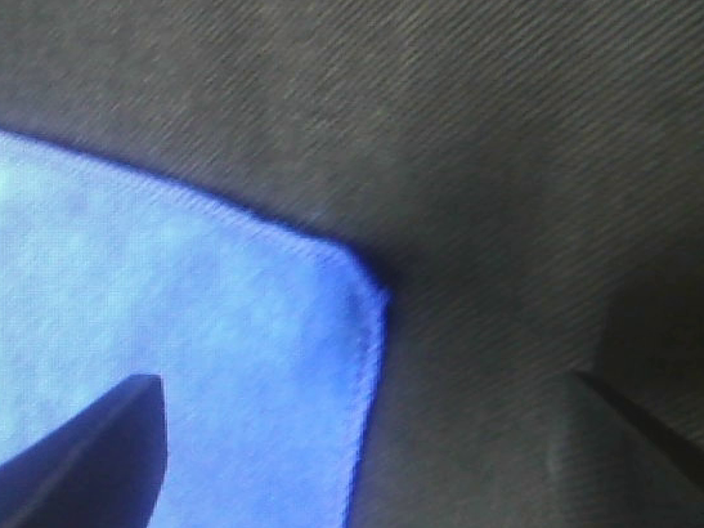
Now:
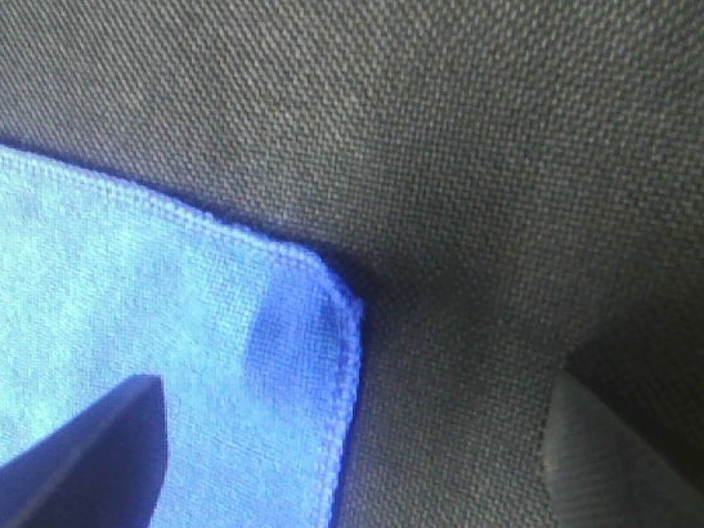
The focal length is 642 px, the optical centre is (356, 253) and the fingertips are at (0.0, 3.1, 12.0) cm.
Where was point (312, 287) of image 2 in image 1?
[339, 280]
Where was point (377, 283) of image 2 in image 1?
[400, 274]
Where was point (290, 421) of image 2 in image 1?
[314, 402]
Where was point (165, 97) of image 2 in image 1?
[208, 107]
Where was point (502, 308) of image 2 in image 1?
[512, 297]
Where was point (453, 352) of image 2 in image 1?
[468, 336]
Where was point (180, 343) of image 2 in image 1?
[215, 332]
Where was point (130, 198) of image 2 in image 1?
[172, 199]
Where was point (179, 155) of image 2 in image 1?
[219, 160]
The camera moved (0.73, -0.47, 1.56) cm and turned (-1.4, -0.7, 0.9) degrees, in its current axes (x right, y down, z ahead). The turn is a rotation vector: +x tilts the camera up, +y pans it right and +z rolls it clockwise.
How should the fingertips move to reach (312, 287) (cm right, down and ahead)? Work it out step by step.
Same point in image 1: (339, 280)
Lens distortion: small
Without the rotation = (339, 280) rotated by (1.4, 0.7, -0.9) degrees = (347, 264)
Shift in x = 347 - 312 = 35 px
Pixels from centre = 347 - 356 = -9 px
Depth = (focal length × move right - pixels from centre × move ahead) / shift = (642 × 0.73 - (-9) × 1.56) / 35 = (468.66 - (-14.04)) / 35 = 482.7 / 35 = 13.8 cm
Right of the camera = (x - centre x) × depth / focal length = (312 - 356) × 13.8 / 642 = -0.9 cm
Down from the camera = (y - centre y) × depth / focal length = (287 - 253) × 13.8 / 642 = 0.7 cm
From the fingertips = (right, down, depth) - fingertips = (-0.9, 0.7, 13.8) - (0.0, 3.1, 12.0) = (-0.9, -2.4, 1.8) cm
Would the fingertips close on that exact spot? no
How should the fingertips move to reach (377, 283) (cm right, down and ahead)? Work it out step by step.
Same point in image 1: (400, 274)
Lens distortion: small
Without the rotation = (400, 274) rotated by (1.4, 0.7, -0.9) degrees = (408, 258)
Shift in x = 408 - 377 = 31 px
Pixels from centre = 408 - 356 = 52 px
Depth = (focal length × move right - pixels from centre × move ahead) / shift = (642 × 0.73 - 52 × 1.56) / 31 = (468.66 - 81.12) / 31 = 387.54 / 31 = 12.5 cm
Right of the camera = (x - centre x) × depth / focal length = (377 - 356) × 12.5 / 642 = 0.4 cm
Down from the camera = (y - centre y) × depth / focal length = (283 - 253) × 12.5 / 642 = 0.6 cm
From the fingertips = (right, down, depth) - fingertips = (0.4, 0.6, 12.5) - (0.0, 3.1, 12.0) = (0.4, -2.5, 0.5) cm
Would the fingertips close on that exact spot? no
